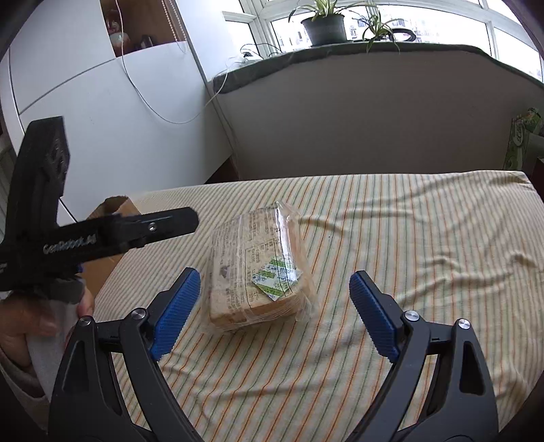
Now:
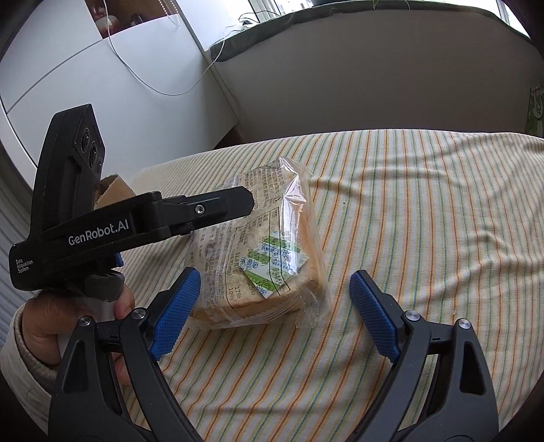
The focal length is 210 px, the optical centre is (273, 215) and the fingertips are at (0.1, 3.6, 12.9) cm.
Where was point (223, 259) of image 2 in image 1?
[241, 274]
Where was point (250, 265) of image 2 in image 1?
[260, 280]
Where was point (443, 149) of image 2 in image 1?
[413, 191]
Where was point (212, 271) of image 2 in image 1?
[233, 283]
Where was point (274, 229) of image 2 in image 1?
[277, 253]
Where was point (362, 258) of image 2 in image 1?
[342, 277]
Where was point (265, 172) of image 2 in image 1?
[266, 211]
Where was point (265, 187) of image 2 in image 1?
[266, 221]
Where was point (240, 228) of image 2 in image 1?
[249, 251]
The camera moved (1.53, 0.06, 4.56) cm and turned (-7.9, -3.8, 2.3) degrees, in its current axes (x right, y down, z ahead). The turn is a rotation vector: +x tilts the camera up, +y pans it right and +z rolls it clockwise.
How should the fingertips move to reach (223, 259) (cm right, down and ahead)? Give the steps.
Same point in image 1: (241, 274)
Lens distortion: small
Corrected for the turn = (241, 274) rotated by (7.9, 3.8, -2.3) degrees = (258, 244)
Shift in x = 258 - 223 = 35 px
Pixels from centre = 258 - 273 = -15 px
Depth = (focal length · move right - pixels from centre · move ahead) / shift = (210 · 1.53 - (-15) · 4.56) / 35 = (321.3 - (-68.4)) / 35 = 389.7 / 35 = 11.1 cm
Right of the camera = (x - centre x) · depth / focal length = (223 - 273) · 11.1 / 210 = -2.6 cm
Down from the camera = (y - centre y) · depth / focal length = (259 - 215) · 11.1 / 210 = 2.3 cm
Offset = (right, down, depth) - fingertips = (-2.6, 2.3, 11.1) - (0.1, 3.6, 12.9) = (-2.7, -1.3, -1.8) cm
Between the fingers? maybe
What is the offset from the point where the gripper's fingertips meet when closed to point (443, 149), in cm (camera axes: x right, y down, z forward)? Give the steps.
Same point in image 1: (413, 191)
Lens distortion: too large to triangulate
Depth by eye ≈ 14.0 cm
Right of the camera ≈ 16.0 cm
Down from the camera ≈ -6.2 cm
Offset = (right, down, depth) - fingertips = (16.0, -6.2, 14.0) - (0.1, 3.6, 12.9) = (15.9, -9.8, 1.1) cm
Between the fingers? no
